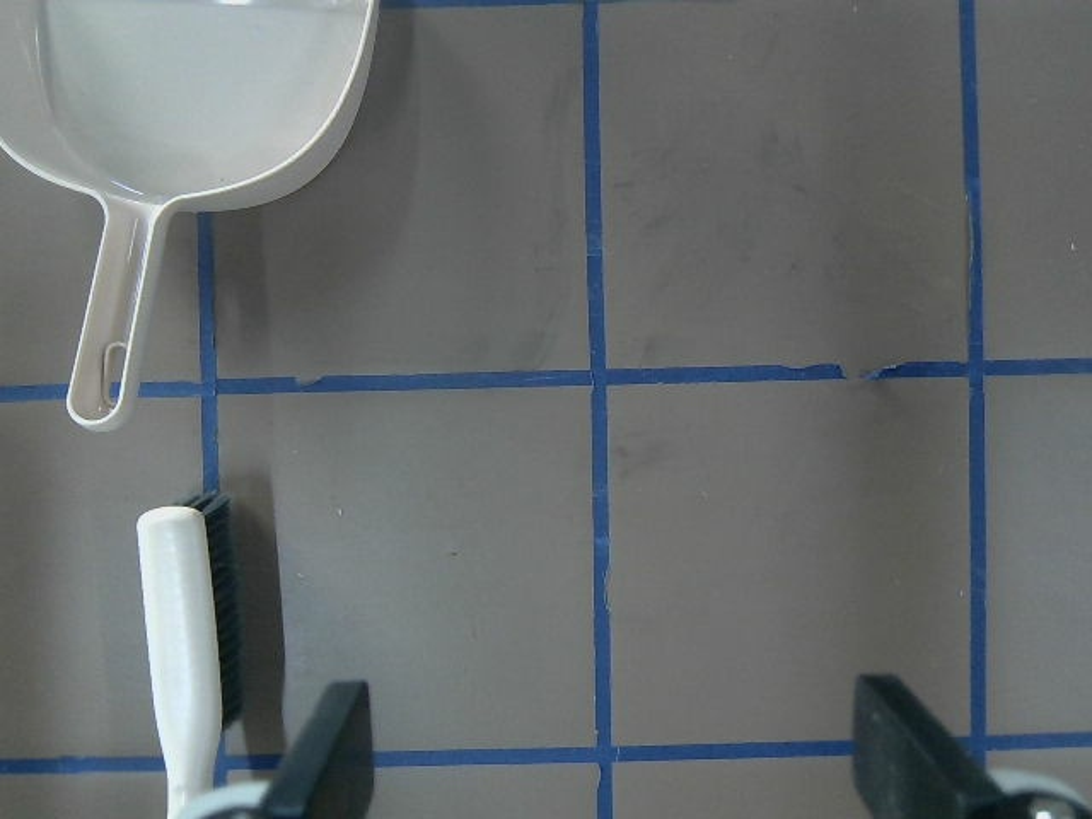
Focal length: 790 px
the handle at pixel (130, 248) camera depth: 0.429 meters
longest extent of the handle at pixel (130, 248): 0.124 meters
